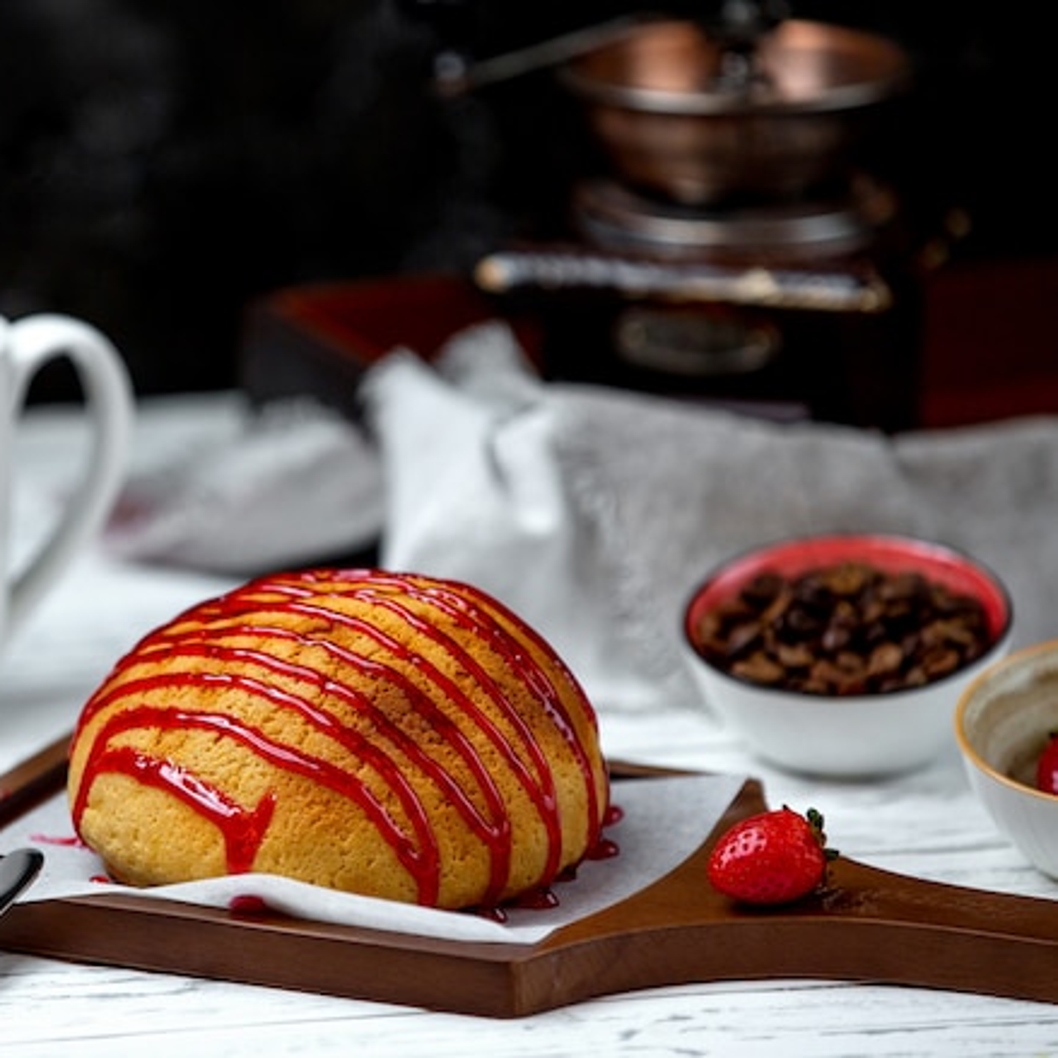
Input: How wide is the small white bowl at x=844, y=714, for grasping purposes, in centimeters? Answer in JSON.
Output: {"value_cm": 8.6}
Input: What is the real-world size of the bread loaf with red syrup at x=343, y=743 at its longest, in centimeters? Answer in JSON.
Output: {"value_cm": 12.9}
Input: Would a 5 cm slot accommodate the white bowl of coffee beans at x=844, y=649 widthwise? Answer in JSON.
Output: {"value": false}
